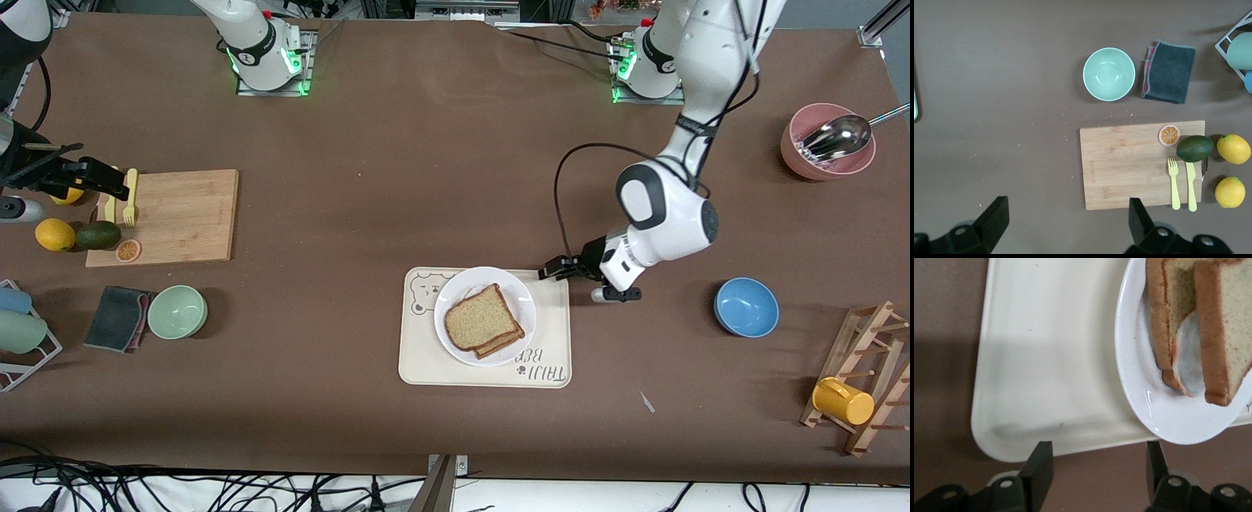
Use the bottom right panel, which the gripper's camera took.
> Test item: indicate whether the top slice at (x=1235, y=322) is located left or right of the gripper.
Right
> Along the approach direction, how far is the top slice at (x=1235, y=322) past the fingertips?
7.5 centimeters
